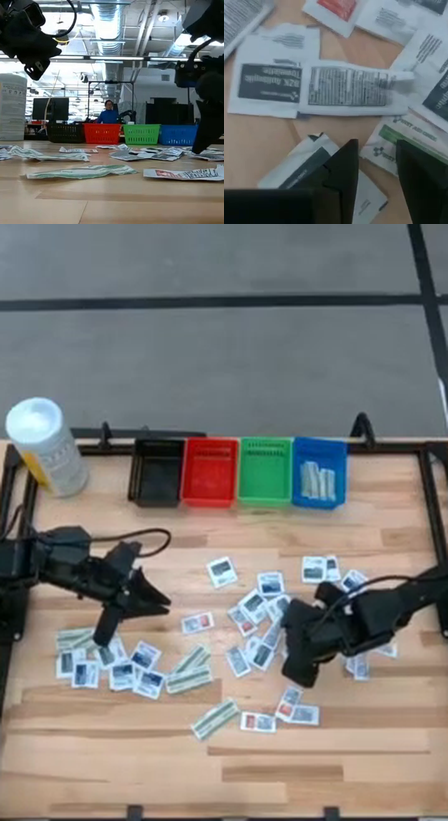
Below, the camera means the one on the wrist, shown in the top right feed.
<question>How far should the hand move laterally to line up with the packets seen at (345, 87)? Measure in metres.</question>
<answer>0.018 metres left</answer>
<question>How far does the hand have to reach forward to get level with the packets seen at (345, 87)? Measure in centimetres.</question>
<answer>1.5 centimetres</answer>
